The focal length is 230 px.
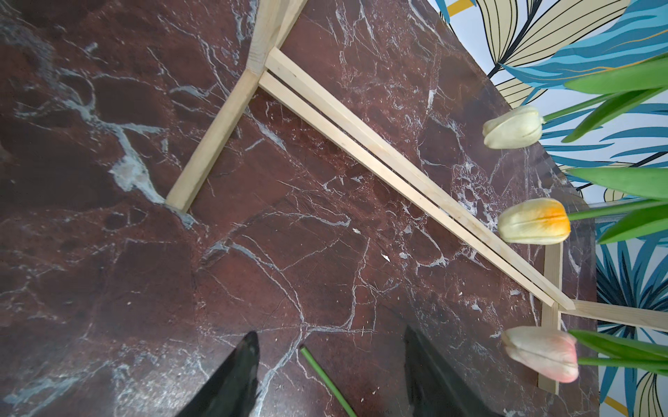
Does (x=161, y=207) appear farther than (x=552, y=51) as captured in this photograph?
No

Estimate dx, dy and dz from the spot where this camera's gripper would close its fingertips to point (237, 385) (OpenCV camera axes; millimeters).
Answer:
(-28, -2, -27)

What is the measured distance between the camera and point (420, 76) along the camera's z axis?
357mm

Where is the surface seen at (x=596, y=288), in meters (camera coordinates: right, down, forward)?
(0.695, 0.200, 0.615)

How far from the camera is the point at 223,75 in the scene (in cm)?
21.6

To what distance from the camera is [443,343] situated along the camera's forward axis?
0.996 feet

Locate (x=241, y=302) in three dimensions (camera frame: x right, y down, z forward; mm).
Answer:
(-77, 75, 198)

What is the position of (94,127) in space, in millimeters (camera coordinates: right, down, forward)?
(-172, -54, 168)

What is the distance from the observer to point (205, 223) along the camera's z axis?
0.633ft

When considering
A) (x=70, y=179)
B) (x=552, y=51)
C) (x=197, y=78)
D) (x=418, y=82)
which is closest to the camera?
(x=70, y=179)

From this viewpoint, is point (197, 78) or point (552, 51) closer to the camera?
point (197, 78)

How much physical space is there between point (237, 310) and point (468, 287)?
315 mm

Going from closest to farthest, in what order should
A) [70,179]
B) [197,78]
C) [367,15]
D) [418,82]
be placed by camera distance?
[70,179] < [197,78] < [367,15] < [418,82]

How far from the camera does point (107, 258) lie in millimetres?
162

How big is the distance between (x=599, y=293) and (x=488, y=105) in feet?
1.902

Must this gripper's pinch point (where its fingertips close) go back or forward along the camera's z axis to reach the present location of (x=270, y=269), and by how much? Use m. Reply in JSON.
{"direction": "forward", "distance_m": 0.117}

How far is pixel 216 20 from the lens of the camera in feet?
0.722

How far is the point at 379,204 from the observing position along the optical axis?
28.4 centimetres

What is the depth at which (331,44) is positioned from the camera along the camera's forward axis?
0.283 m

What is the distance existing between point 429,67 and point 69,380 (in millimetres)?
497

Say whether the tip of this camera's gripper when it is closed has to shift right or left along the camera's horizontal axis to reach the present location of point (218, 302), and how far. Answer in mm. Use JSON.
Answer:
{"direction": "left", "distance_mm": 93}

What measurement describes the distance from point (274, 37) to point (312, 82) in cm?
4.2

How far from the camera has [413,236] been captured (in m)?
0.304

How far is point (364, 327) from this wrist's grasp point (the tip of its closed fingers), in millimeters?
174

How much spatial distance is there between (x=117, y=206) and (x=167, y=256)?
4.8cm

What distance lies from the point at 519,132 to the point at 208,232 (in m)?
0.274

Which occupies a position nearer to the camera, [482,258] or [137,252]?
[137,252]
